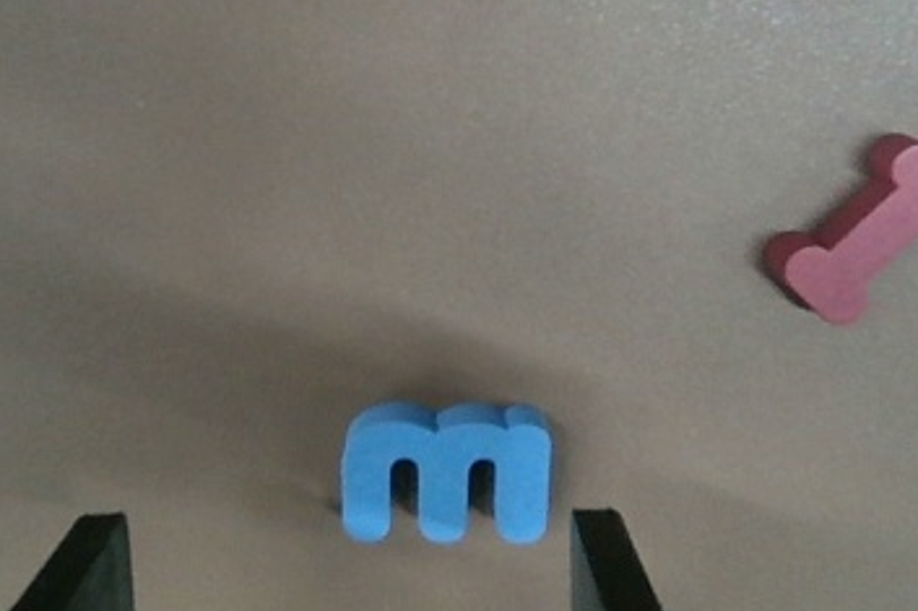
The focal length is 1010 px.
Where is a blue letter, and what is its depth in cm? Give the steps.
Position in the image: (472, 435)
Edges: (445, 409), (445, 542)
Apparent size = 542 − 409 = 133 px
True size ≈ 2.5 cm
Depth = focal length × true size / apparent size = 1010 × 2.5 / 133 = 19.0 cm
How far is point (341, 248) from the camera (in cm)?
17.4
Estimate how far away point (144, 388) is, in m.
0.180
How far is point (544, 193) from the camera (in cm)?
17.1
